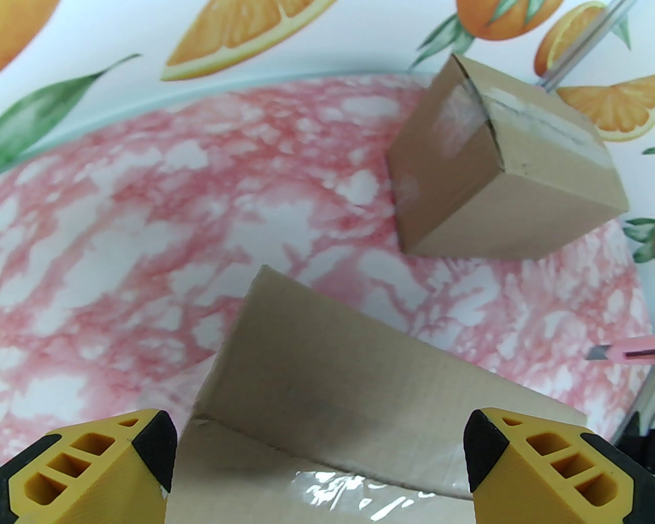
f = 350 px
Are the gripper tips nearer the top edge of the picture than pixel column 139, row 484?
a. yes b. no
a
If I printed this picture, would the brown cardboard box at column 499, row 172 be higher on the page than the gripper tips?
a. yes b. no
a
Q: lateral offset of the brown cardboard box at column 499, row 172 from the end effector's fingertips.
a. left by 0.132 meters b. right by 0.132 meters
b
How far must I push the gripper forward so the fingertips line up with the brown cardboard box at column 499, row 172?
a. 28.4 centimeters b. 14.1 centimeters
b
